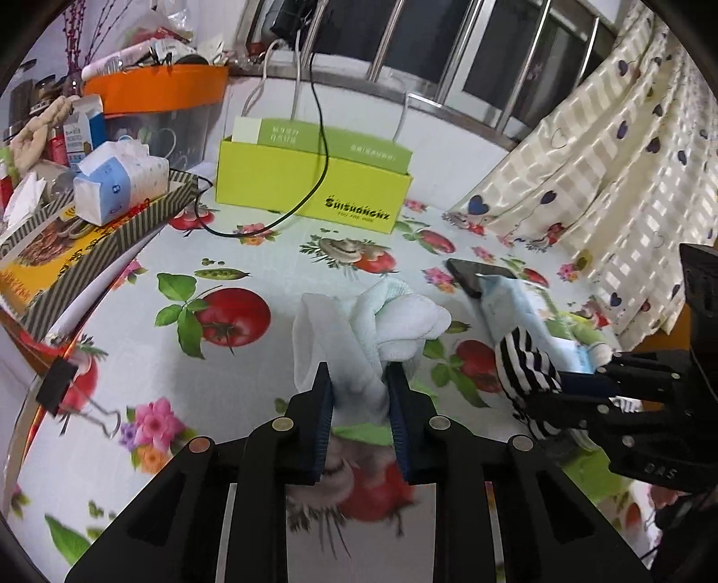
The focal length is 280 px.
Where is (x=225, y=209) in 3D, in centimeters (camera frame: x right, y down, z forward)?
(-18.3, -12.8, 33.9)

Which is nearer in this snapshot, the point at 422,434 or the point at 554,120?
the point at 422,434

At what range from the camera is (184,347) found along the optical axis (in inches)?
7.15

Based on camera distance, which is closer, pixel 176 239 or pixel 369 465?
pixel 369 465

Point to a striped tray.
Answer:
(90, 242)

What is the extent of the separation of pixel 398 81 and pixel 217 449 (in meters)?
0.61

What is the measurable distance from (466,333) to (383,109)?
429mm

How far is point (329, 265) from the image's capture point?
30.6 centimetres

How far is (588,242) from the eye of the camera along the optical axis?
0.54 metres

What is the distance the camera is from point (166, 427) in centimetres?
13.5

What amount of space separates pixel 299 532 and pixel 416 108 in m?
0.61

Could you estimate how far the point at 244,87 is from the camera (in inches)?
15.25

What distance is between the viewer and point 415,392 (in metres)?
0.09

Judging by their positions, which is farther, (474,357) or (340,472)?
(474,357)

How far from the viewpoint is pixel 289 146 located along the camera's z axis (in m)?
0.31

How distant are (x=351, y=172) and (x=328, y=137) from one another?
0.185ft

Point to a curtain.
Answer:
(606,180)

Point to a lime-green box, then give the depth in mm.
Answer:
[262, 178], 330 mm

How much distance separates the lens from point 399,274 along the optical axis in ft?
1.10

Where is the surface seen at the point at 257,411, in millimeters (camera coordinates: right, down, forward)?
(-67, 75, 167)
